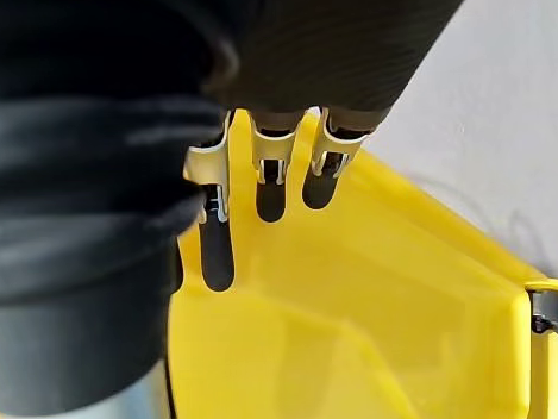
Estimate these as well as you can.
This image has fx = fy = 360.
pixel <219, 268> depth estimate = 0.149m.
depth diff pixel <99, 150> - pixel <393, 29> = -0.027m.
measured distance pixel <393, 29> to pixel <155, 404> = 0.086m.
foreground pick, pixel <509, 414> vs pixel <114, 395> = Pixel <114, 395>.
